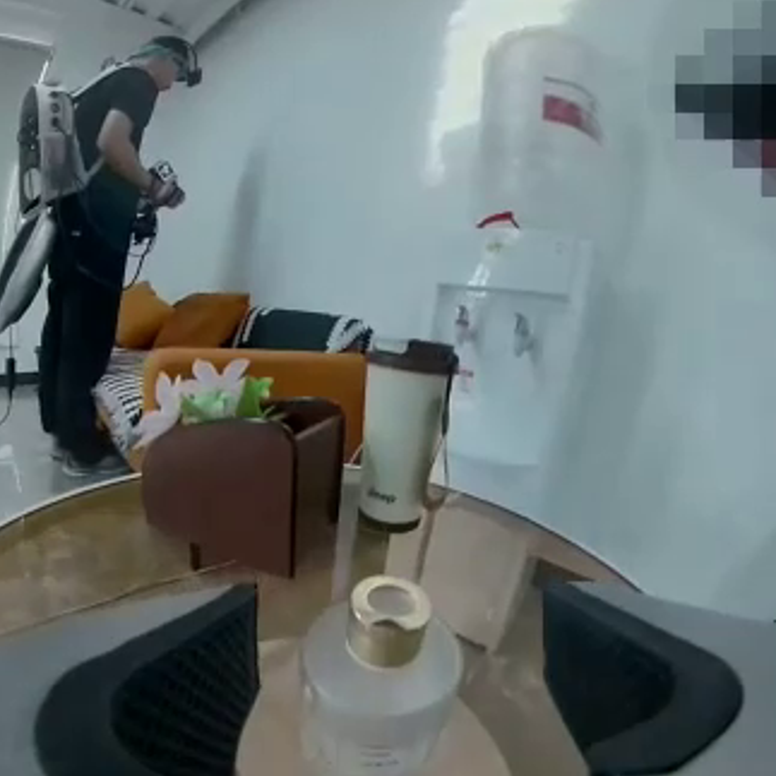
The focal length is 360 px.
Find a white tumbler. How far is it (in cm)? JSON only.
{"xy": [412, 375], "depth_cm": 30.8}
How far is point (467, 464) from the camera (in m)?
0.678
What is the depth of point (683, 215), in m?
0.645
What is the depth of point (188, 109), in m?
1.909
